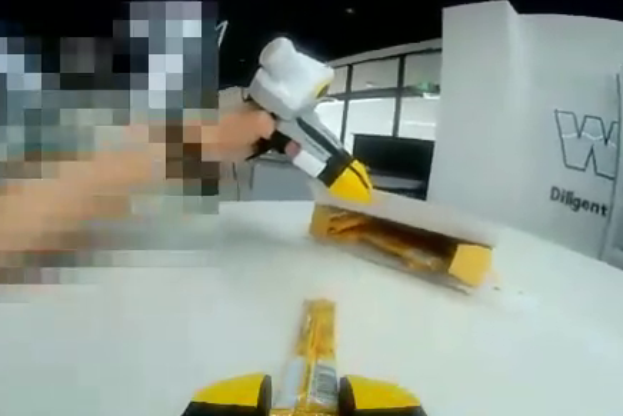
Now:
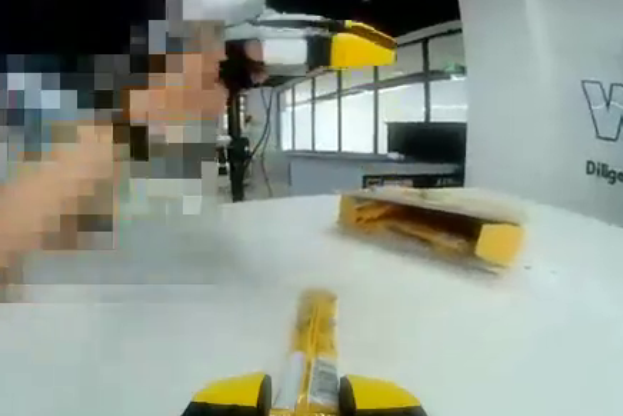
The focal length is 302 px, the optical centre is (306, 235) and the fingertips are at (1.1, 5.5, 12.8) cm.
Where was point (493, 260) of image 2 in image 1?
[465, 280]
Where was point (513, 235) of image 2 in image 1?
[486, 256]
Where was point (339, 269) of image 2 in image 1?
[314, 277]
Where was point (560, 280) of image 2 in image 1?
[531, 302]
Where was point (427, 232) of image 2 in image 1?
[399, 247]
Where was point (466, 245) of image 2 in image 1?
[440, 263]
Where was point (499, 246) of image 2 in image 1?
[472, 266]
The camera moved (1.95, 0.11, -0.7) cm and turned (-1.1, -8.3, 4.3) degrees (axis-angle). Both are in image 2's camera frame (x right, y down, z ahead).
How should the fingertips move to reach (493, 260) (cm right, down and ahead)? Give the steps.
Same point in image 1: (465, 280)
Lens distortion: too large to triangulate
Estimated depth ≈ 26.4 cm
Right of the camera ≈ 19.1 cm
Down from the camera ≈ 2.6 cm
From the fingertips = (right, down, depth) − fingertips = (19.1, 2.6, 26.4) − (1.1, 5.5, 12.8) = (18.0, -2.9, 13.6) cm
Is that point where the fingertips would close? no
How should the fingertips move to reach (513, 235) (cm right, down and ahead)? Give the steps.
Same point in image 1: (486, 256)
Lens distortion: too large to triangulate
Estimated depth ≈ 25.5 cm
Right of the camera ≈ 21.2 cm
Down from the camera ≈ 0.0 cm
From the fingertips = (right, down, depth) − fingertips = (21.2, 0.0, 25.5) − (1.1, 5.5, 12.8) = (20.1, -5.5, 12.7) cm
Is that point where the fingertips would close? no
